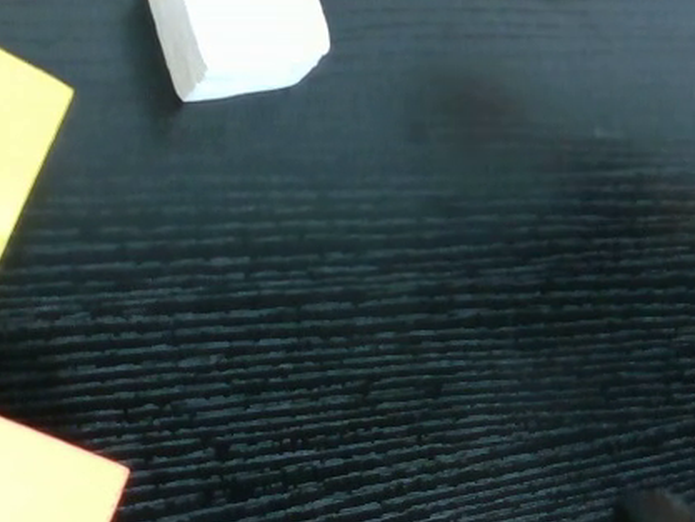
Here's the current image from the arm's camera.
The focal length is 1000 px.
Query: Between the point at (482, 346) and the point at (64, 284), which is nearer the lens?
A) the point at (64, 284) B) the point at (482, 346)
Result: A)
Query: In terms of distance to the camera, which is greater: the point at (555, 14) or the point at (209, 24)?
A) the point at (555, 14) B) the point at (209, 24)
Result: A)
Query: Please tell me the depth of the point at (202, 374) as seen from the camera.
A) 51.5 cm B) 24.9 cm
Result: B)
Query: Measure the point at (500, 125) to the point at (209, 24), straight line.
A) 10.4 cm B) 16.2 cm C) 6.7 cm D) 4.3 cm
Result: A)
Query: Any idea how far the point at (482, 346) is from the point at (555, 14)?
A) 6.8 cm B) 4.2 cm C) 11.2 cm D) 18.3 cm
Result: C)
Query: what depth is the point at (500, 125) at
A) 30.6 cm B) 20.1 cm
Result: A)
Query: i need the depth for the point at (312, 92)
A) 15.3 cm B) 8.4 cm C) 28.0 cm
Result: C)
